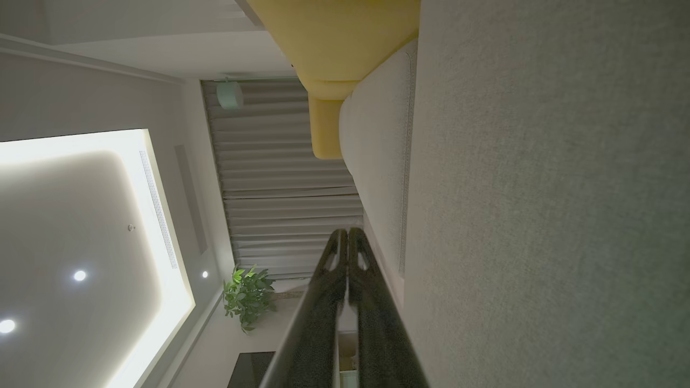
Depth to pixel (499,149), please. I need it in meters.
~0.171 m
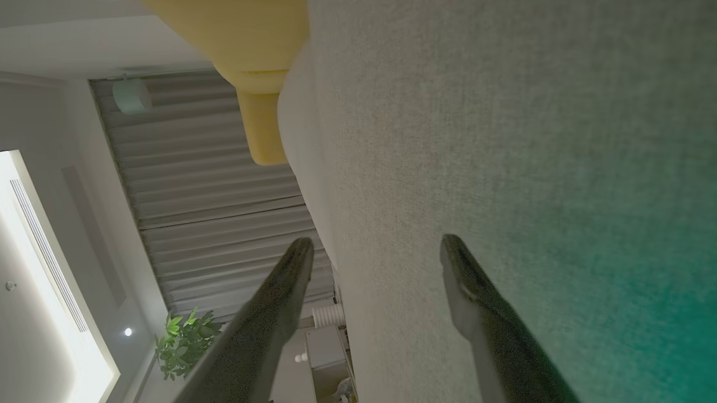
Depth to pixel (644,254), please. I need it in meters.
~0.061 m
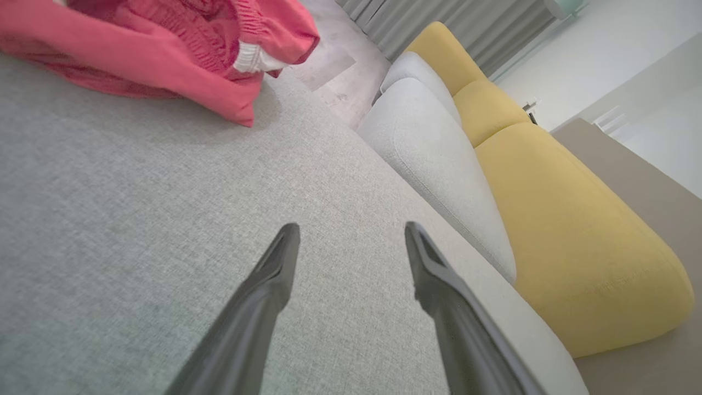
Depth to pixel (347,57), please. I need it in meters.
~2.015 m
